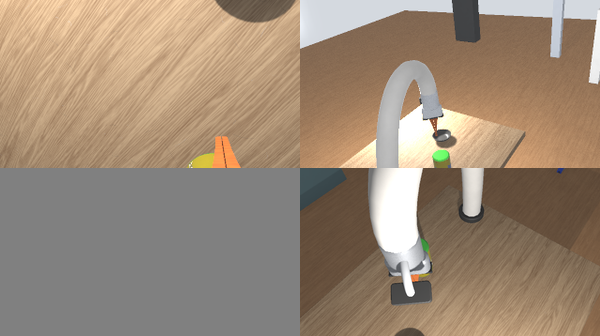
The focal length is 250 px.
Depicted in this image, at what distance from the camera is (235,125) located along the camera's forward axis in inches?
10.21

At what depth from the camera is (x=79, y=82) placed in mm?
281

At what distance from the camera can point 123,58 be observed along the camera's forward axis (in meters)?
0.264

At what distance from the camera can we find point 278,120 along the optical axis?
24.8 centimetres

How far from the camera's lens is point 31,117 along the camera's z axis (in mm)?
309

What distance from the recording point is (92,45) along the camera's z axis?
0.267 metres

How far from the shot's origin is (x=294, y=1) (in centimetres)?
21.3

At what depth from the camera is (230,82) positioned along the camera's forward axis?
24.8cm
